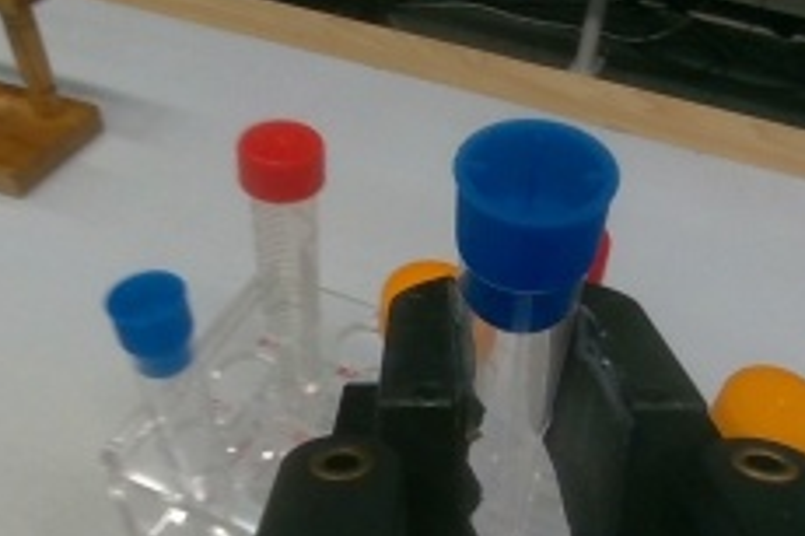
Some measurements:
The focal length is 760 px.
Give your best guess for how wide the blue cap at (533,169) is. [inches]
0.5 in
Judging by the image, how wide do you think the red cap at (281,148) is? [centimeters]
1.9 cm
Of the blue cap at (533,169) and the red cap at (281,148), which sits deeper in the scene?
The red cap
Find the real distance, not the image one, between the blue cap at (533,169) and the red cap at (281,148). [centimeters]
12.3 cm
